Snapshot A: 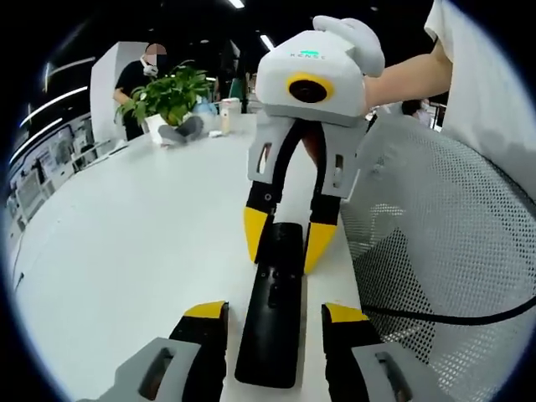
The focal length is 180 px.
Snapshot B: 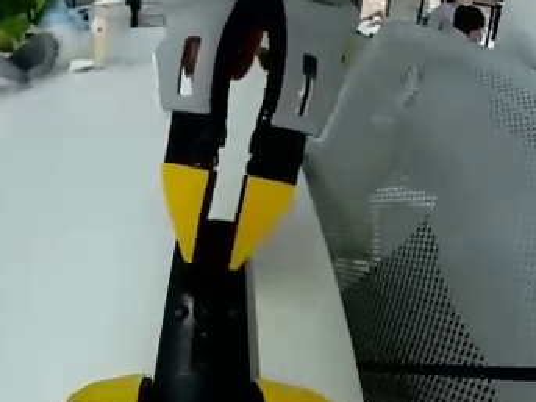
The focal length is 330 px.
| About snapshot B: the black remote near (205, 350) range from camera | 12.3 cm |
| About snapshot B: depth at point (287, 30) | 12.6 cm |
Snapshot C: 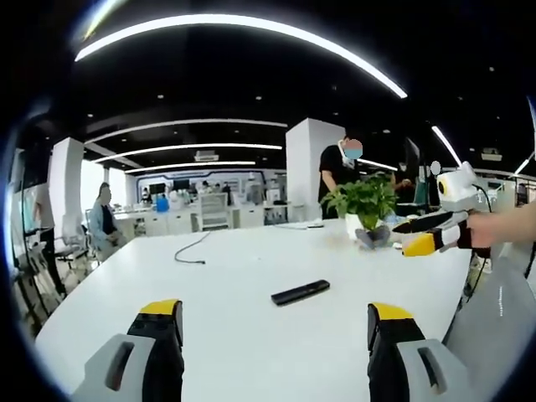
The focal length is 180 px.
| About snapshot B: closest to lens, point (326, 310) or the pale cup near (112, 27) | point (326, 310) |
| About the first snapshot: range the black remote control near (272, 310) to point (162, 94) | 66.6 cm |
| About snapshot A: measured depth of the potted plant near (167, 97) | 40.9 cm |
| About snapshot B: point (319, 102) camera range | 13.6 cm |
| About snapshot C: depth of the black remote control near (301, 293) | 38.2 cm |
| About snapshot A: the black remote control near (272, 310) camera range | 11.9 cm |
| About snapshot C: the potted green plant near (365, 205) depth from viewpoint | 71.8 cm |
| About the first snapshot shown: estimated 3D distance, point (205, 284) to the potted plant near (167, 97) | 61.4 cm |
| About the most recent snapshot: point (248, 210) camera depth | 281.3 cm |
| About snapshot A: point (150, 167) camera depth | 35.7 cm |
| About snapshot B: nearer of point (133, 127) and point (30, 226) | point (30, 226) |
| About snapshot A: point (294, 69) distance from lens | 7.0 cm |
